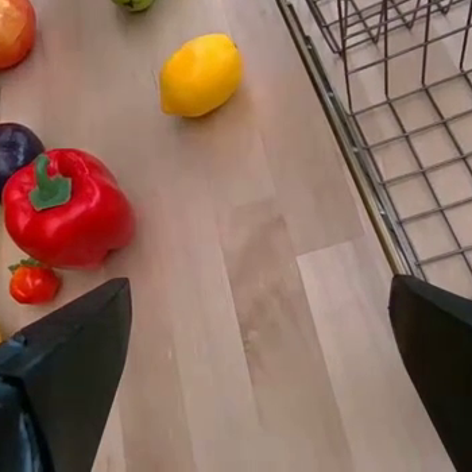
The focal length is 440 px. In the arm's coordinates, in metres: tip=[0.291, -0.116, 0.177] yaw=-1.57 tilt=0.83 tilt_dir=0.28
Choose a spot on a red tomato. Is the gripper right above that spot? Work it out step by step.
Red tomato: at (35, 282)
Where the gripper would land: (317, 377)
Error right in the image ≈ -0.194 m
Error up in the image ≈ 0.069 m
Image right, in the arm's axes = (cos(yaw), sin(yaw)) = (cos(-1.57), sin(-1.57)) = (0.001, -1.000)
Image up, in the arm's axes = (-sin(yaw), cos(yaw)) = (1.000, 0.001)
Move = error right · image right + error up · image up = -0.194 · (0.001, -1.000) + 0.069 · (1.000, 0.001) = (0.069, 0.194) m
Target = tip + move = (0.291, -0.116) + (0.069, 0.194) = (0.360, 0.078) m
Length of the move = √(0.069² + 0.194²) = 0.206 m
Lined up (within 0.02 m)? 0.206 ≥ 0.02, so no
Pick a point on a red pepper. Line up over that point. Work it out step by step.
Red pepper: at (69, 213)
Where the gripper would land: (317, 377)
Error right in the image ≈ -0.137 m
Error up in the image ≈ 0.094 m
Image right, in the arm's axes = (cos(yaw), sin(yaw)) = (cos(-1.57), sin(-1.57)) = (0.001, -1.000)
Image up, in the arm's axes = (-sin(yaw), cos(yaw)) = (1.000, 0.001)
Move = error right · image right + error up · image up = -0.137 · (0.001, -1.000) + 0.094 · (1.000, 0.001) = (0.094, 0.137) m
Target = tip + move = (0.291, -0.116) + (0.094, 0.137) = (0.385, 0.021) m
Length of the move = √(0.094² + 0.137²) = 0.166 m
Lined up to begin with (within 0.02 m)? 0.166 ≥ 0.02, so no
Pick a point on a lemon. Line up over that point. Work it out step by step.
Lemon: at (201, 73)
Where the gripper would land: (317, 377)
Error right in the image ≈ -0.058 m
Error up in the image ≈ 0.205 m
Image right, in the arm's axes = (cos(yaw), sin(yaw)) = (cos(-1.57), sin(-1.57)) = (0.001, -1.000)
Image up, in the arm's axes = (-sin(yaw), cos(yaw)) = (1.000, 0.001)
Move = error right · image right + error up · image up = -0.058 · (0.001, -1.000) + 0.205 · (1.000, 0.001) = (0.205, 0.058) m
Target = tip + move = (0.291, -0.116) + (0.205, 0.058) = (0.496, -0.058) m
Length of the move = √(0.205² + 0.058²) = 0.213 m
Lined up to begin with (within 0.02 m)? 0.213 ≥ 0.02, so no
